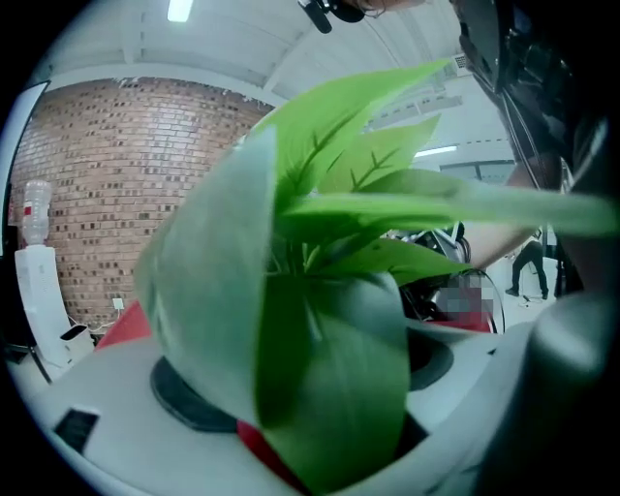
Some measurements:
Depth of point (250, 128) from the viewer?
132.3 cm
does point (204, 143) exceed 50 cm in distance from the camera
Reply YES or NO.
YES
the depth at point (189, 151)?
97.6 cm
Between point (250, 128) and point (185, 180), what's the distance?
92.2 cm
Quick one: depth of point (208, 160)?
110.6 cm
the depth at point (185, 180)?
99.7 cm
